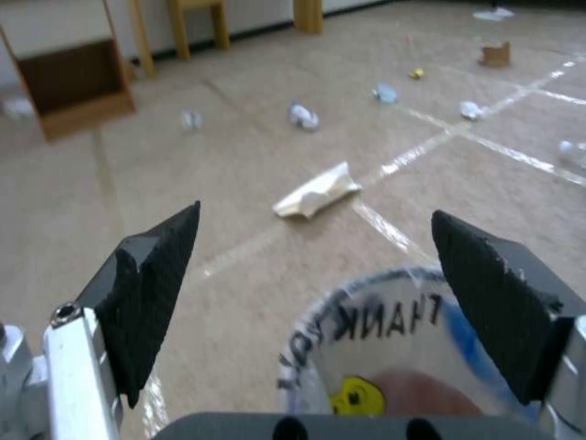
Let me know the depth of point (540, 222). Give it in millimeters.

740 millimeters

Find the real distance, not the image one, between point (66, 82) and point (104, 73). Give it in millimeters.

173 millimeters

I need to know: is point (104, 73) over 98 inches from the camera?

no

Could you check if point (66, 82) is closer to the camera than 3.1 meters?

yes

